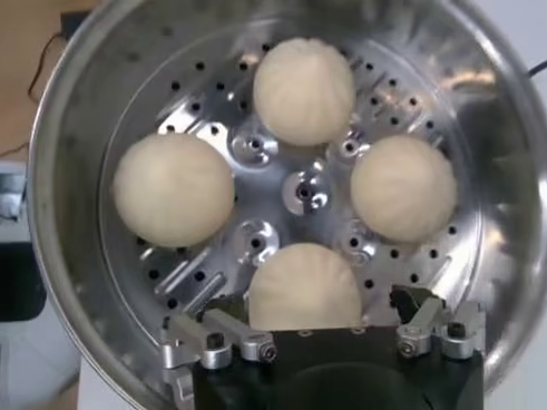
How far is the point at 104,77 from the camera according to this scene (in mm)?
234

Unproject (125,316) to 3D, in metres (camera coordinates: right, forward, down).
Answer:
(-0.092, 0.234, 0.070)

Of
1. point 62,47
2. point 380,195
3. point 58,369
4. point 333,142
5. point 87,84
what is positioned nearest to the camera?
point 87,84

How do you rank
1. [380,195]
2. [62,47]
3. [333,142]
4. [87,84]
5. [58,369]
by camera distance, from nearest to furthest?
[87,84] < [380,195] < [333,142] < [58,369] < [62,47]

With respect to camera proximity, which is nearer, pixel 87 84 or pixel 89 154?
pixel 87 84

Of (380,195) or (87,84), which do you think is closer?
(87,84)

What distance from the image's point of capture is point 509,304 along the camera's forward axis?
0.199m

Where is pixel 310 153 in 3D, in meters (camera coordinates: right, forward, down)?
(0.029, 0.281, -0.040)

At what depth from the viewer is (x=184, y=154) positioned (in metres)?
0.228

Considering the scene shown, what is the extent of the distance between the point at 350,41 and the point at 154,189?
0.197 meters

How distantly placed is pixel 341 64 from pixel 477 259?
163mm

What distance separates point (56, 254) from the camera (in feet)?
0.609

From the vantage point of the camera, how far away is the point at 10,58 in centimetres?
126.6

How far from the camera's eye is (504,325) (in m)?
0.194

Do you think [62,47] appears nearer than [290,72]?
No

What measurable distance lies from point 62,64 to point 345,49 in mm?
202

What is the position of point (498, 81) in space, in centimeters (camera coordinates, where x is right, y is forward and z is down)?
(14.4, 22.4, -7.9)

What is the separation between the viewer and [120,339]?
22.7 centimetres

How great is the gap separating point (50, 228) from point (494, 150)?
26.8 centimetres

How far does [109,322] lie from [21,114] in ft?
4.223

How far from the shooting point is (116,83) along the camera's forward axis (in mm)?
250

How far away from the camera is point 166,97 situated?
283mm

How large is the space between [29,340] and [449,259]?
90.8 centimetres
